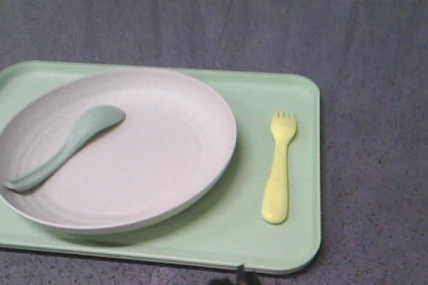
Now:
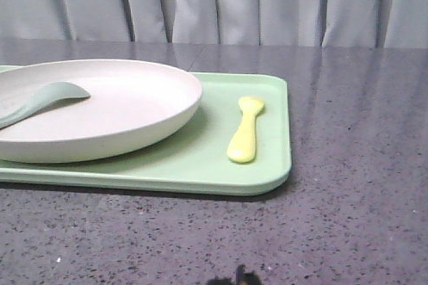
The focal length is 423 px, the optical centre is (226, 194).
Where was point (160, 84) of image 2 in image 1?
[192, 100]
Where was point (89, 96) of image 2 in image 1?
[124, 115]
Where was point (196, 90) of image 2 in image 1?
[231, 124]
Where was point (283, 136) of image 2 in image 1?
[314, 181]
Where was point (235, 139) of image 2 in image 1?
[268, 189]
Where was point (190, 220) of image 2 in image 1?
out of view
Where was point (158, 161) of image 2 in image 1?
[197, 218]
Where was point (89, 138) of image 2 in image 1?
[138, 221]
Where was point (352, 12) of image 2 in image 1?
out of view
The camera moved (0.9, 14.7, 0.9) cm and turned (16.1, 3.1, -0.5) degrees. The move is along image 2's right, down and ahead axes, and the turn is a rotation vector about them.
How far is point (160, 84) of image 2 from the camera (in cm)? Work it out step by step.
Same point in image 1: (192, 100)
Lens distortion: small
Without the rotation = (192, 100) rotated by (-16.1, -3.1, 0.5) degrees = (170, 220)
Shift in y = 220 − 84 = 136 px
Pixels from centre = 220 − 194 = 26 px
Depth = (focal length × move down − pixels from centre × move ahead) ÷ shift = (423 × 14.7 − 26 × 0.9) ÷ 136 = (6218.1 − 23.4) ÷ 136 = 6194.7 ÷ 136 = 45.5 cm
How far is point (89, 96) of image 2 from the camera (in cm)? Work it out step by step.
Same point in image 1: (124, 115)
Lens distortion: small
Without the rotation = (124, 115) rotated by (-16.1, -3.1, 0.5) degrees = (101, 234)
Shift in y = 234 − 96 = 138 px
Pixels from centre = 234 − 194 = 40 px
Depth = (focal length × move down − pixels from centre × move ahead) ÷ shift = (423 × 14.7 − 40 × 0.9) ÷ 138 = (6218.1 − 36) ÷ 138 = 6182.1 ÷ 138 = 44.8 cm
